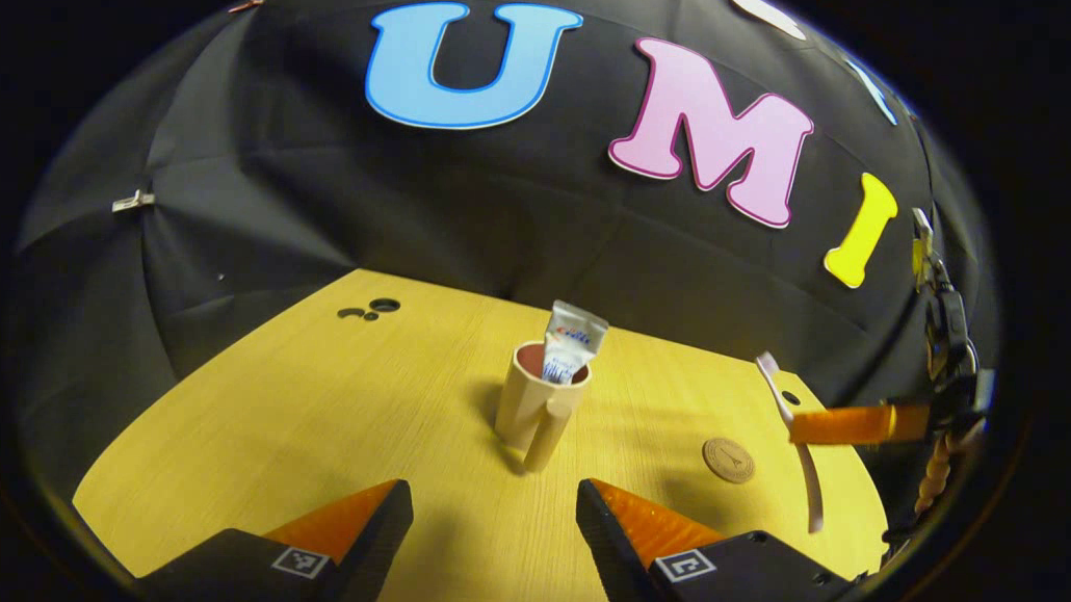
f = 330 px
distance camera the toothpaste tube at <576, 330>
around 261 millimetres
how wide would u say the toothpaste tube at <576, 330> is
around 44 millimetres
What's the camera's distance to the cup at <534, 437>?
around 250 millimetres
